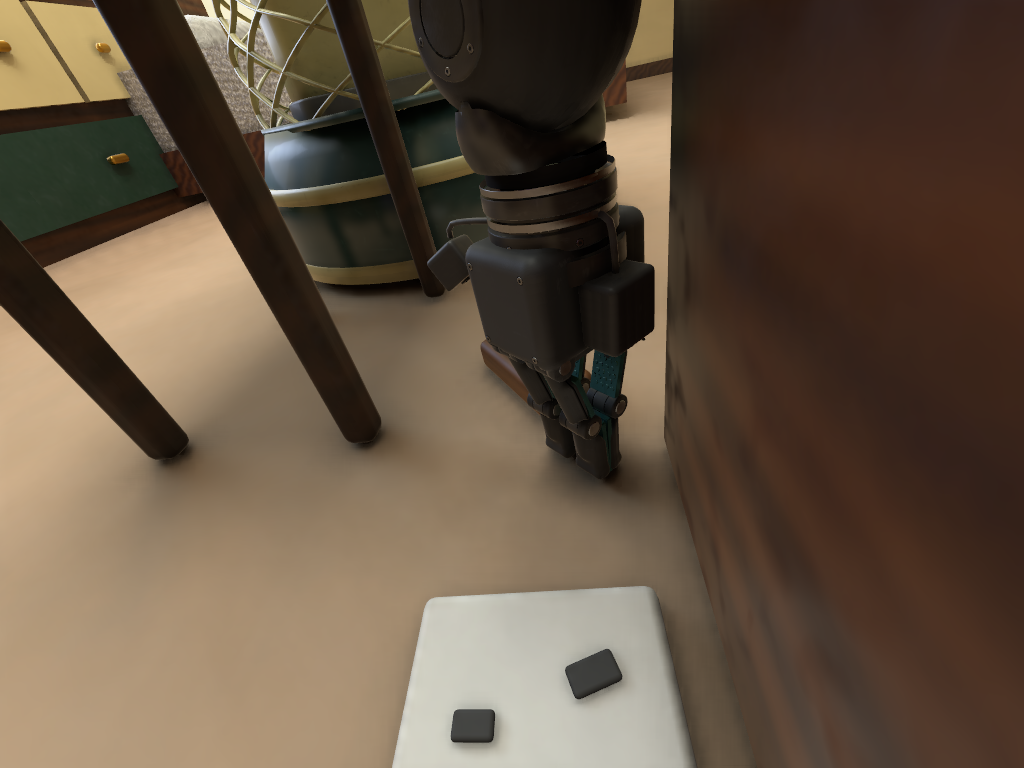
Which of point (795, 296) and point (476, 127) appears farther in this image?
point (476, 127)

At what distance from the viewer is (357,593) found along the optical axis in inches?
10.11

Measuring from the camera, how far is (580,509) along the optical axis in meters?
0.274

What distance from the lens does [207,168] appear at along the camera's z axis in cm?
23.8

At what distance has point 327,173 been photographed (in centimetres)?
56.1

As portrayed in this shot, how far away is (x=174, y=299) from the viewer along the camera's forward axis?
826mm

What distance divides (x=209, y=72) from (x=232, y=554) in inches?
11.56

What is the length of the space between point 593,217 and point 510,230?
36mm

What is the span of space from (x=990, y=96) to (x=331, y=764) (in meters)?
0.280

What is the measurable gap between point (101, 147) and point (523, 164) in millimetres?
2218

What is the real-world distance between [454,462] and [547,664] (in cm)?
16.4

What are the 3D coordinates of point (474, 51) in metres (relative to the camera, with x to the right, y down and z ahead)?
(-0.012, -0.110, 0.143)

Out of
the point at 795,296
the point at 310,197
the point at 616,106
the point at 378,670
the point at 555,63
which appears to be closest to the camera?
the point at 795,296

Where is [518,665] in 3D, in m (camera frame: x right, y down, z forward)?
(0.003, 0.126, 0.193)

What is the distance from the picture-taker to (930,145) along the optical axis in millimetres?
54

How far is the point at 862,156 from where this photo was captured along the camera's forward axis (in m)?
0.067

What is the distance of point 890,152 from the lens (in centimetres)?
6.1

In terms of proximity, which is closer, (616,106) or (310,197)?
(310,197)

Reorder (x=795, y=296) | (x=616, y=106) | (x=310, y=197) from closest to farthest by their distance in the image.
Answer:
1. (x=795, y=296)
2. (x=310, y=197)
3. (x=616, y=106)

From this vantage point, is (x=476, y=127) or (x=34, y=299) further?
(x=34, y=299)

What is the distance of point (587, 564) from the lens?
9.61 inches

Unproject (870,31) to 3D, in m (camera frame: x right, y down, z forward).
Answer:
(0.052, -0.051, 0.062)

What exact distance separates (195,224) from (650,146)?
153.7 cm
